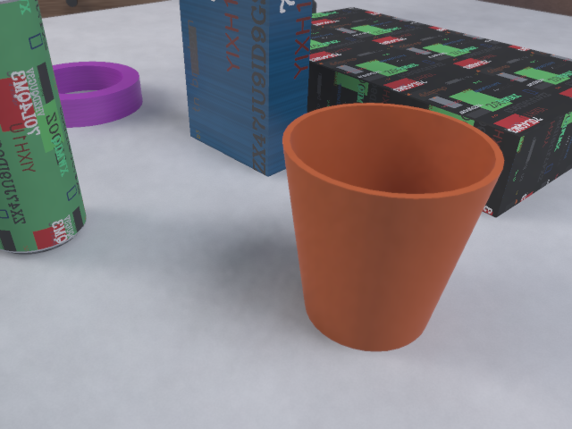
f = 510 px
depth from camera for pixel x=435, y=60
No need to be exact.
16 inches
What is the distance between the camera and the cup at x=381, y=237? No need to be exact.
7 inches
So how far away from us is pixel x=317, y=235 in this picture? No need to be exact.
8 inches
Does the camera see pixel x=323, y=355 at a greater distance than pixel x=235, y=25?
Nope
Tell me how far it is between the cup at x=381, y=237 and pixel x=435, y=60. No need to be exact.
11 inches
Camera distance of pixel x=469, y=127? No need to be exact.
9 inches
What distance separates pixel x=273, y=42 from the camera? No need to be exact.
12 inches
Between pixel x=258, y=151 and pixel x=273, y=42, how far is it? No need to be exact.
3 inches
